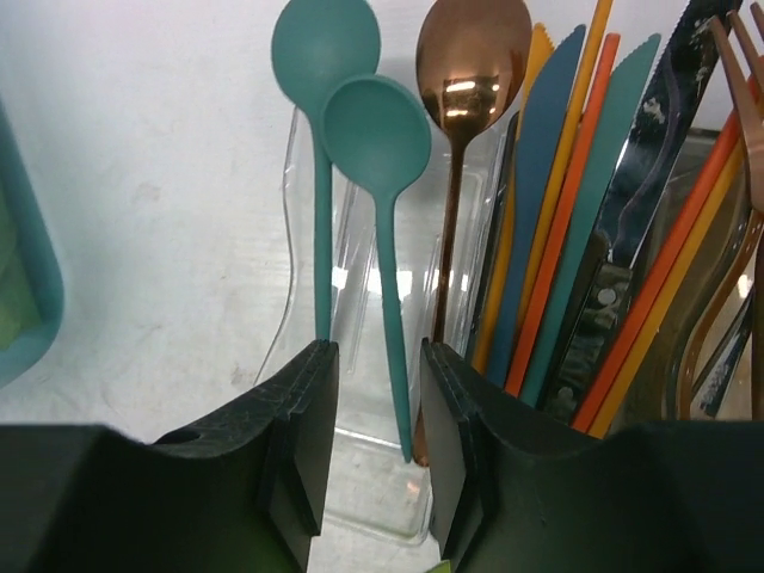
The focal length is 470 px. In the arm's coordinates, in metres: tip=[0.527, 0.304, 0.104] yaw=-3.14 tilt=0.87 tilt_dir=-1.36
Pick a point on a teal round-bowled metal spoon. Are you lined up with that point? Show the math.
Teal round-bowled metal spoon: at (375, 128)
Where the gripper would land if lowered straight down: (414, 319)
Gap right in the image ≈ -0.005 m
Gap up in the image ≈ 0.075 m
Image right, in the arm's axes = (cos(yaw), sin(yaw)) = (cos(-3.14), sin(-3.14)) = (-1.000, -0.002)
Image up, in the arm's axes = (-sin(yaw), cos(yaw)) = (0.002, -1.000)
Move = gap right × image right + gap up × image up = -0.005 × (-1.000, -0.002) + 0.075 × (0.002, -1.000) = (0.005, -0.075) m
Goal = tip + move = (0.527, 0.304) + (0.005, -0.075) = (0.532, 0.229) m
Distance to move = √(0.005² + (-0.075)²) = 0.075 m
Lined up (within 0.02 m)? 0.075 ≥ 0.02, so no
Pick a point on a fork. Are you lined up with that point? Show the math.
Fork: at (752, 130)
Where the gripper would land if lowered straight down: (414, 319)
Gap right in the image ≈ 0.113 m
Gap up in the image ≈ 0.066 m
Image right, in the arm's axes = (cos(yaw), sin(yaw)) = (cos(-3.14), sin(-3.14)) = (-1.000, -0.002)
Image up, in the arm's axes = (-sin(yaw), cos(yaw)) = (0.002, -1.000)
Move = gap right × image right + gap up × image up = 0.113 × (-1.000, -0.002) + 0.066 × (0.002, -1.000) = (-0.113, -0.066) m
Goal = tip + move = (0.527, 0.304) + (-0.113, -0.066) = (0.414, 0.238) m
Distance to move = √((-0.113)² + (-0.066)²) = 0.131 m
Lined up (within 0.02 m)? 0.131 ≥ 0.02, so no
